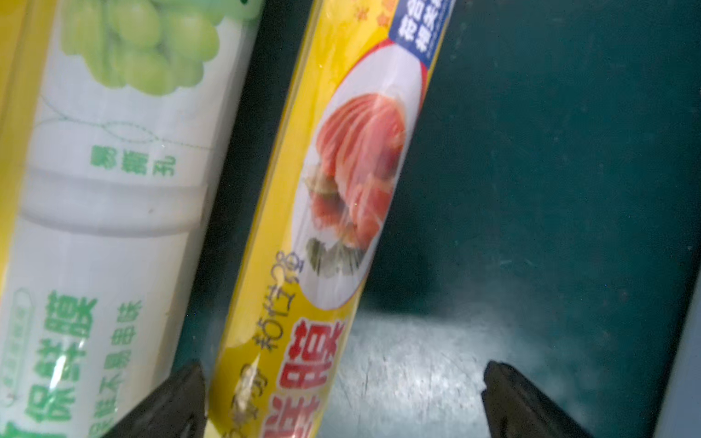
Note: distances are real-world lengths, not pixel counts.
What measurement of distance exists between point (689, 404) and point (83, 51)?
21.0 centimetres

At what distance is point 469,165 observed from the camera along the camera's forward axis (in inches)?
4.60

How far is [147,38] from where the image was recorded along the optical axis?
0.07 meters

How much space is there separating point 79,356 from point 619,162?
0.18 metres

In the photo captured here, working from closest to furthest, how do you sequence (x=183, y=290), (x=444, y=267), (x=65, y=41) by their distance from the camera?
1. (x=65, y=41)
2. (x=183, y=290)
3. (x=444, y=267)

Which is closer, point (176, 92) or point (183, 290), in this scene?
point (176, 92)

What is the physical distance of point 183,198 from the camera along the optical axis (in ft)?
0.28

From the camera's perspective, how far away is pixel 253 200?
120mm

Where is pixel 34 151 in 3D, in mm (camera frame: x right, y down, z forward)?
(-78, -16, 76)

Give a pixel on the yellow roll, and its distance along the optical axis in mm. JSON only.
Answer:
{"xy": [342, 205], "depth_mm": 77}

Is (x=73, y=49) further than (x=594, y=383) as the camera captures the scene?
No

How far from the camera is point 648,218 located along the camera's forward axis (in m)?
0.12

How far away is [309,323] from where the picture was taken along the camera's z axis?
81 mm

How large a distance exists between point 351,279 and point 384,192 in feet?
0.07

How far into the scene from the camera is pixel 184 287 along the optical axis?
0.10 m

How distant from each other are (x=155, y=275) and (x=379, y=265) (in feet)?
0.25

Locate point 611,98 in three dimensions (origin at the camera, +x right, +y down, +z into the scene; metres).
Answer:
(0.095, -0.041, 0.112)

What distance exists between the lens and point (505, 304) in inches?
4.85
